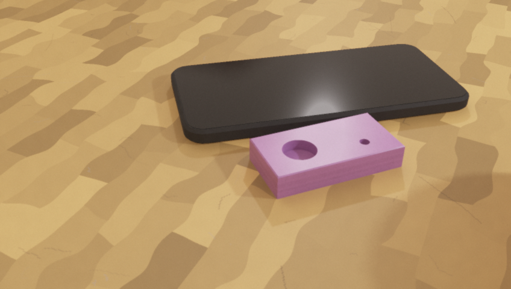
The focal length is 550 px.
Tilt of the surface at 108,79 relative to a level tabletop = 0 deg
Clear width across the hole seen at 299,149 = 0.016 meters
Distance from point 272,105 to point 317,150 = 0.049 meters
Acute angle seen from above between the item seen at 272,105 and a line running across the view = 14 deg
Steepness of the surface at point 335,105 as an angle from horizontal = 0 deg
